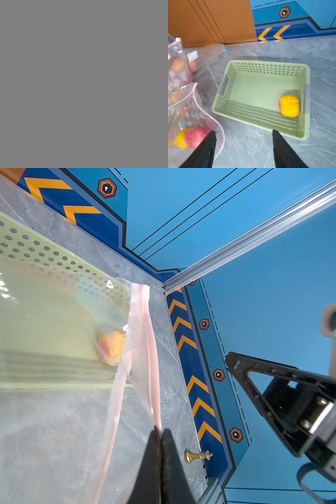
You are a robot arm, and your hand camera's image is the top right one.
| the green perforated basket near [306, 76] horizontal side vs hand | right |
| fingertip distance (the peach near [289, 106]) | 24.5cm |
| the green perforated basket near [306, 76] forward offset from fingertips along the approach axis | 20.2cm |
